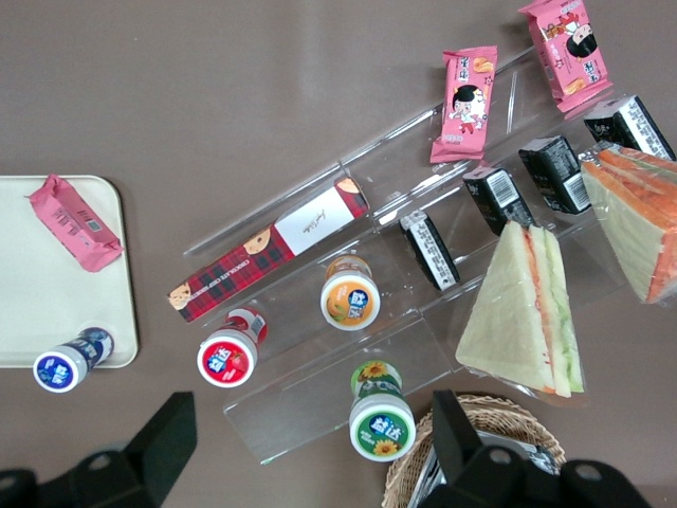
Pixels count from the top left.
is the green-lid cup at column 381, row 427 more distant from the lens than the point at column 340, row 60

No

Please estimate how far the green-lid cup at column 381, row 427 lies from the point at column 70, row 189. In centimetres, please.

Around 47.9 centimetres

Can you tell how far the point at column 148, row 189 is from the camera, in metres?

Around 0.527 metres

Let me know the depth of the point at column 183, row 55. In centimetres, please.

Around 49.2 centimetres

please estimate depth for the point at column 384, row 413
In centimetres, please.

Around 33.2 centimetres

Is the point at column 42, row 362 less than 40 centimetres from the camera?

No

